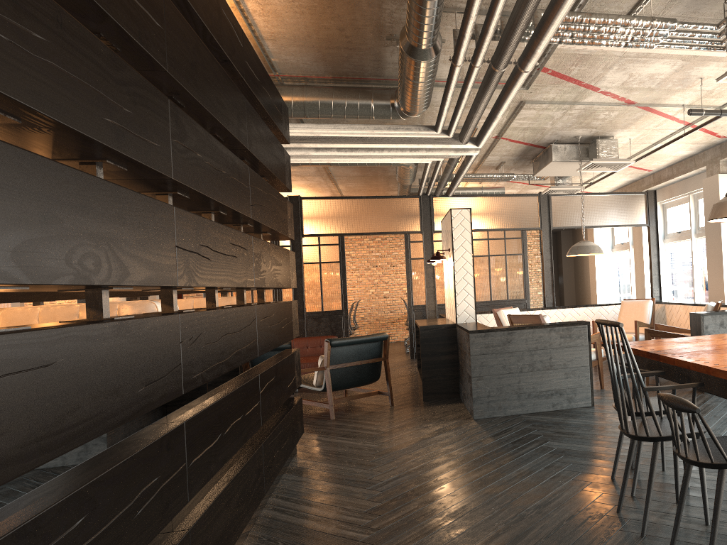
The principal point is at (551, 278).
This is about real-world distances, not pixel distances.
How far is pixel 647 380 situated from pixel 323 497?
4.03m

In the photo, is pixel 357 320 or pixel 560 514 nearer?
pixel 560 514

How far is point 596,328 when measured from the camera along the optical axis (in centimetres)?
849

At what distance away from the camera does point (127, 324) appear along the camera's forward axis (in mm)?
1699

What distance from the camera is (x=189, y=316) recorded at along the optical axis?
7.28 ft

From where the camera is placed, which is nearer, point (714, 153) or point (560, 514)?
point (560, 514)

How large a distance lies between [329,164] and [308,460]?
12.6 ft

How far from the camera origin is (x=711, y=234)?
29.2 feet

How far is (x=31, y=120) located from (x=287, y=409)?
319 cm

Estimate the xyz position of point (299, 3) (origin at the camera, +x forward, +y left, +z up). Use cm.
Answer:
(376, 160, 176)

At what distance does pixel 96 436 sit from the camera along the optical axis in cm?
149

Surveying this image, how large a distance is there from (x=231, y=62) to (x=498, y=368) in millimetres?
3366

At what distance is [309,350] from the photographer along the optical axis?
328 inches

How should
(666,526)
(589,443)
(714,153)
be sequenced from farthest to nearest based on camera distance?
1. (714,153)
2. (589,443)
3. (666,526)

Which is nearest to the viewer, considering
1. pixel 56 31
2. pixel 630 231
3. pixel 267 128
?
pixel 56 31

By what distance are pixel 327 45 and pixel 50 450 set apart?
3826 mm

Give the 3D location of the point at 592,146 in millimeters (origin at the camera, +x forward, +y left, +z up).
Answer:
(7835, -547, 1751)

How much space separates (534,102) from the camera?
6066 mm

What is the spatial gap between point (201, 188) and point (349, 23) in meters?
2.16

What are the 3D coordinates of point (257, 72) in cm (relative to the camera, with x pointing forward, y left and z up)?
(364, 181, 127)

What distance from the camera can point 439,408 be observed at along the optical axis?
6.05m

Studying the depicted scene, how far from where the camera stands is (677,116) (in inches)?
273

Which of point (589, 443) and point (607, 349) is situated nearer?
point (607, 349)
